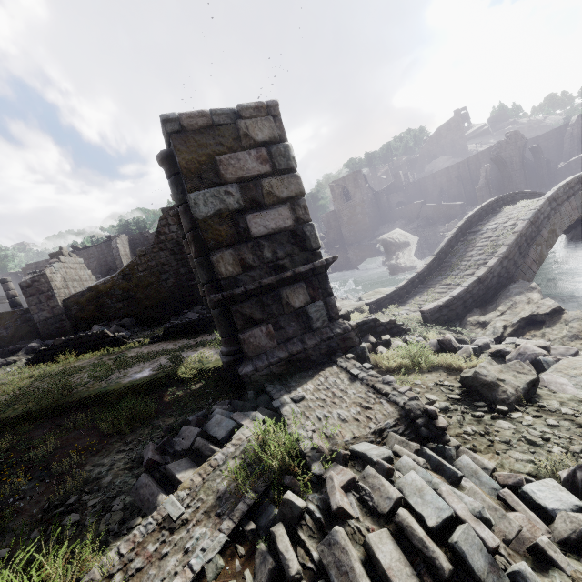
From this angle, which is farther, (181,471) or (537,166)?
(537,166)

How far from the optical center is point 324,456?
3.89m

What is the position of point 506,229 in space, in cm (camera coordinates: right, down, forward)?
(1022, -292, 1383)

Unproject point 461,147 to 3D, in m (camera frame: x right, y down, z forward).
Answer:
(43.43, -36.48, 74.12)

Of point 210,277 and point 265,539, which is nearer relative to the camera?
point 265,539

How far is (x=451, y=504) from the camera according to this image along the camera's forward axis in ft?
9.27

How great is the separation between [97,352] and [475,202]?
5072 cm

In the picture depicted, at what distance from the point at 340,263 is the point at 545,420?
42.7 metres

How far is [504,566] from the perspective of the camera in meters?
2.51

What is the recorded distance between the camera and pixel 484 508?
9.02 feet

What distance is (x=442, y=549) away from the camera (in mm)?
2609

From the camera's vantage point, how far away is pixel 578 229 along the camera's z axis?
16.8m

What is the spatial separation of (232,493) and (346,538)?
161 centimetres

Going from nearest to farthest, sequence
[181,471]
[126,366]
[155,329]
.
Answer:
[181,471] → [126,366] → [155,329]

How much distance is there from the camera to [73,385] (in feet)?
25.3

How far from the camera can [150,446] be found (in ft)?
16.2

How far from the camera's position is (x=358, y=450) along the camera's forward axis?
378 cm

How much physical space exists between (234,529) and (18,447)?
4980 mm

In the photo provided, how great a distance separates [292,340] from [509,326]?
7.22 metres

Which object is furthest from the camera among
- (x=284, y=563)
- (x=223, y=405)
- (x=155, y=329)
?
(x=155, y=329)

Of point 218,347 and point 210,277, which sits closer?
point 210,277

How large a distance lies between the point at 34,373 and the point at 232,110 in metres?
9.96

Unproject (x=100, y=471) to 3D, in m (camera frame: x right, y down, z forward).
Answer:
(-3.08, 2.91, 4.70)
